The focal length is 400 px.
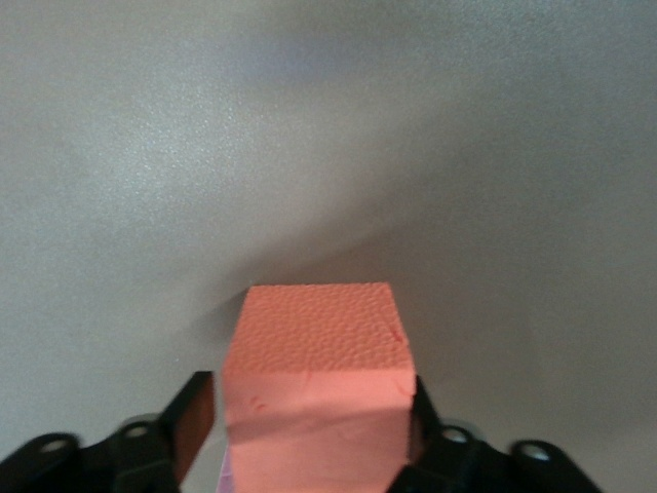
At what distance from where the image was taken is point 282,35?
13.8 cm

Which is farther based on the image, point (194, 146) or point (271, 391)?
point (194, 146)

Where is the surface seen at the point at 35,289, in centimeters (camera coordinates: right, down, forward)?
(-12.8, 1.7, 17.1)

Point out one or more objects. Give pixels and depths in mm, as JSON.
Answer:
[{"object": "orange block", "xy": [319, 371], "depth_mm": 119}]

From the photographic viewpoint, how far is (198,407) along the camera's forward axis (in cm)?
13.8

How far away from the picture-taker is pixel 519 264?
0.172 m

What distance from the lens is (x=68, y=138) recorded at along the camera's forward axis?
0.488 ft

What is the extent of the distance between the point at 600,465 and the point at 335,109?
0.234 metres

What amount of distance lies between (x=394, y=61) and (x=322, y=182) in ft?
0.167

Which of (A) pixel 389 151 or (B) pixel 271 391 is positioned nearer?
(B) pixel 271 391

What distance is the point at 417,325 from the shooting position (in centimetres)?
18.1

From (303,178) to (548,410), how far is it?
0.558 feet

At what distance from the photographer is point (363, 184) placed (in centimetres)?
15.8

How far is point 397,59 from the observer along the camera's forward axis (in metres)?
0.142

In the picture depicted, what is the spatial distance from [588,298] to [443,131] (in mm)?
103

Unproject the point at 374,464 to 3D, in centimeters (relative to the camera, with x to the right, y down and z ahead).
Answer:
(1.4, 7.1, 13.2)

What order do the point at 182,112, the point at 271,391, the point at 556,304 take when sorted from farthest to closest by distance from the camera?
the point at 556,304 > the point at 182,112 > the point at 271,391

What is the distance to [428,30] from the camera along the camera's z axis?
0.454 ft
